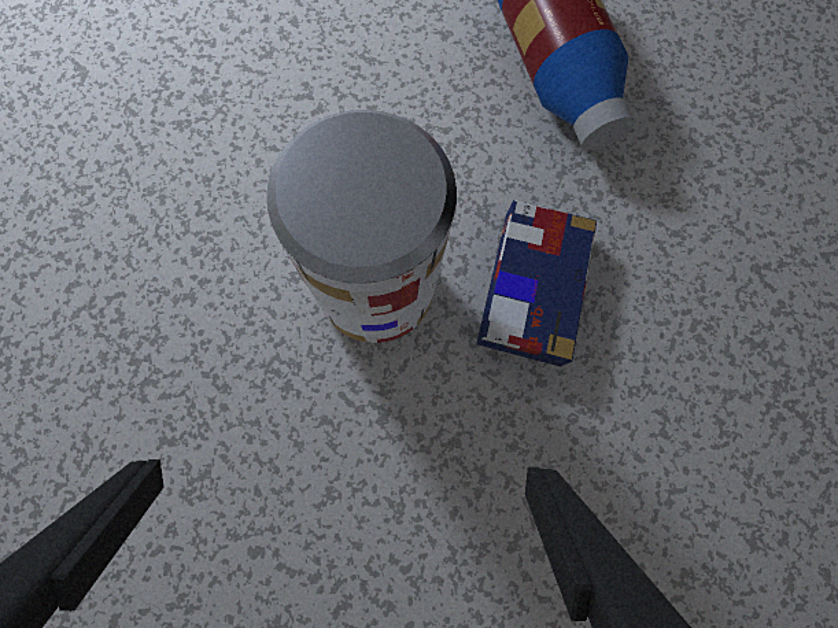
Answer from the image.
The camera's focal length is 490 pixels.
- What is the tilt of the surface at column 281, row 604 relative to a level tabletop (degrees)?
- Roughly 0°
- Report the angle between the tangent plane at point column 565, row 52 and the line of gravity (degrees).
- Roughly 52°
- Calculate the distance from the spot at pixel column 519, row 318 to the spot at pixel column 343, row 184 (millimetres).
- Roughly 132 millimetres
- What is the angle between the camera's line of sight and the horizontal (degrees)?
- Roughly 76°
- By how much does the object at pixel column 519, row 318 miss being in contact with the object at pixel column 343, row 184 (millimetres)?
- Roughly 30 millimetres
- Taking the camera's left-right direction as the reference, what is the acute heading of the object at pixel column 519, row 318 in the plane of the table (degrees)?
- Roughly 76°
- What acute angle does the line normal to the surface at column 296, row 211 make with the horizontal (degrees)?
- Roughly 90°
